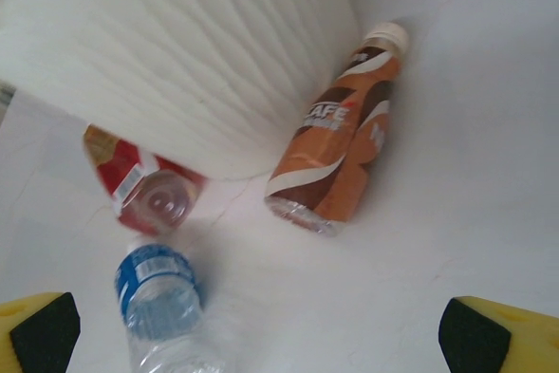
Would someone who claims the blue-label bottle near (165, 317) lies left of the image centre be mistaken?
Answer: no
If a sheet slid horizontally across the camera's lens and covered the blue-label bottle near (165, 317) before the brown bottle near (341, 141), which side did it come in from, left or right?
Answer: left
